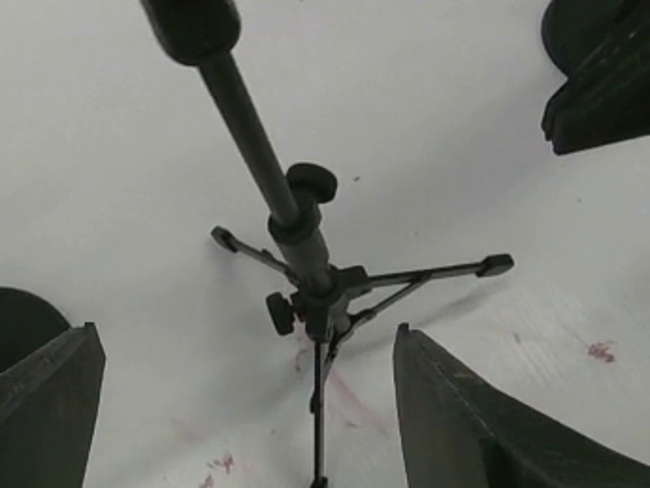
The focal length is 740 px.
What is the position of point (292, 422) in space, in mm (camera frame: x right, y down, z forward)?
(-19, 102, 419)

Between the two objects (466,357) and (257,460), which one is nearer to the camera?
(257,460)

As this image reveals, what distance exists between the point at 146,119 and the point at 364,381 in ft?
0.78

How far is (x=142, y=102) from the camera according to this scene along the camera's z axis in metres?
0.52

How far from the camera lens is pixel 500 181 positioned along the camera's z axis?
1.626 ft

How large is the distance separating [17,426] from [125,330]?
351 millimetres

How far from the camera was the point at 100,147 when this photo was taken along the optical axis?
0.50 meters

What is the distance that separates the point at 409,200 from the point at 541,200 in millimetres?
86

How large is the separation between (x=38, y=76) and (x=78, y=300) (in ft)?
0.60

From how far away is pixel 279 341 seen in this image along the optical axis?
440 millimetres

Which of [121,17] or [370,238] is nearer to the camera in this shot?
[370,238]

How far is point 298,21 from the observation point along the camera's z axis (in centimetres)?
55.3

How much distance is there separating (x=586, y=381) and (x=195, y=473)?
231 millimetres

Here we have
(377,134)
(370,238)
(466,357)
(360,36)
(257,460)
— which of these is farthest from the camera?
(360,36)

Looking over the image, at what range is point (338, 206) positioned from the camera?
0.48 metres

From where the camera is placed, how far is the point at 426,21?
0.56 m

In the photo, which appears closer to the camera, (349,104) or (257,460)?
(257,460)

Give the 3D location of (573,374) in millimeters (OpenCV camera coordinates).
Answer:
(144, 76, 438)

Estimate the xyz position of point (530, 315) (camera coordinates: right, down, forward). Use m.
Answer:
(0.123, 0.043, 0.454)

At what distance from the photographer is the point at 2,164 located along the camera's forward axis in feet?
1.61

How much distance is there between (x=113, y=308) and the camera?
0.45 m

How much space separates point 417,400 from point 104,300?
0.36 metres

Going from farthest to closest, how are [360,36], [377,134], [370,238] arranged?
1. [360,36]
2. [377,134]
3. [370,238]
